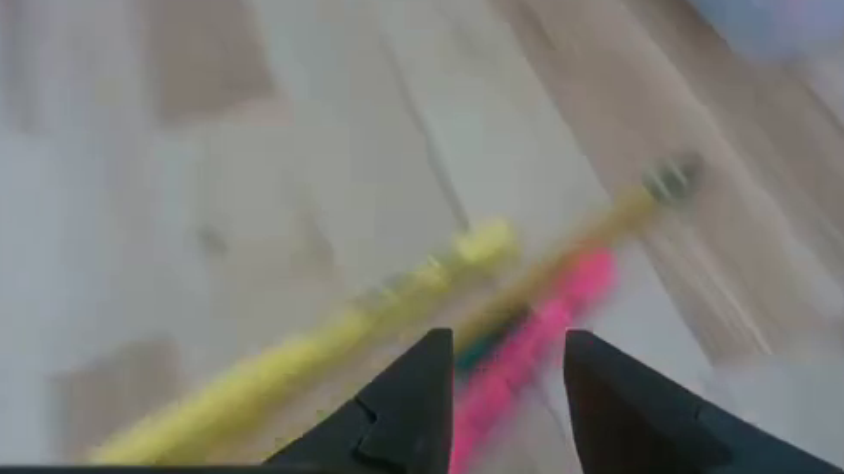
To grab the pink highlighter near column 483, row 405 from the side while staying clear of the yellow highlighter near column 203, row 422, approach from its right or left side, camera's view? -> right
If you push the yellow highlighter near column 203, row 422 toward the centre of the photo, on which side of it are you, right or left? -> left
